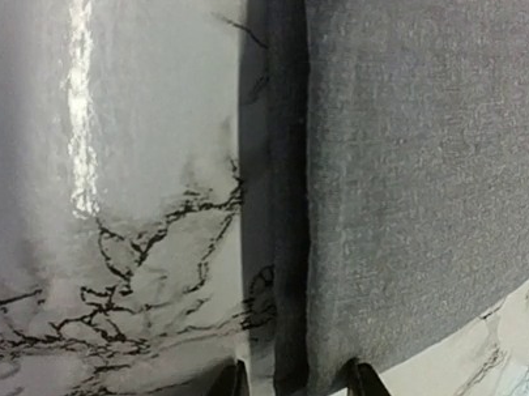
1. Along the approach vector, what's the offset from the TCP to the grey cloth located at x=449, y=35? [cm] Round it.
That'd be 4 cm.
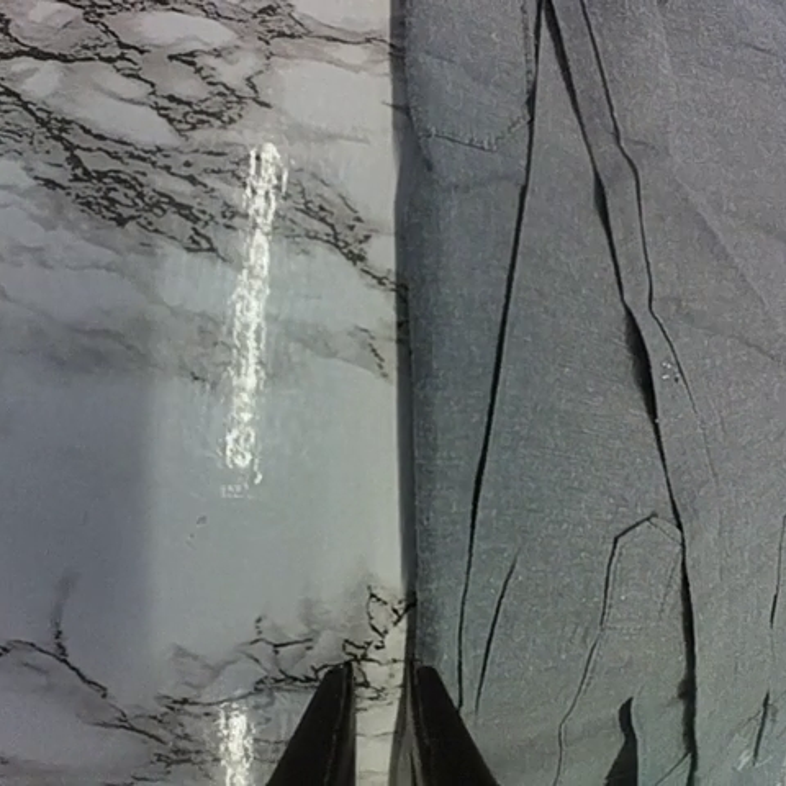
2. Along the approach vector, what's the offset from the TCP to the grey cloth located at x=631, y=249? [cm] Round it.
That'd be 7 cm.
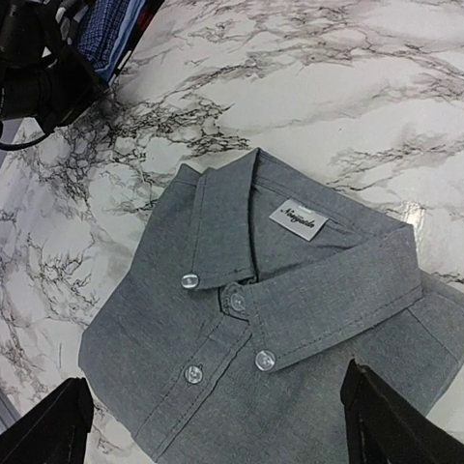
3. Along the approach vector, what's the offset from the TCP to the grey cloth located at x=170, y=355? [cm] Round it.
That'd be 10 cm.
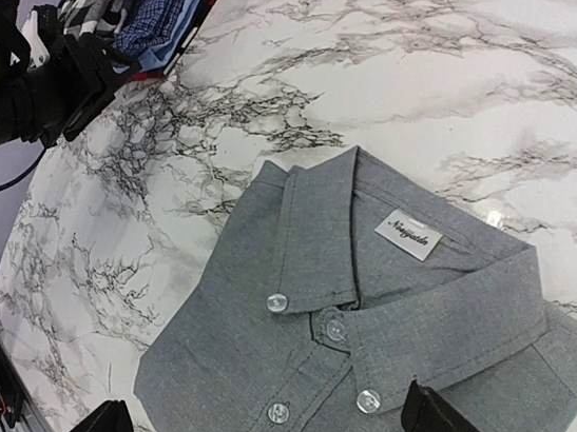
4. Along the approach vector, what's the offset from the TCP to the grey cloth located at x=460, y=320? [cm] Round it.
That'd be 5 cm.
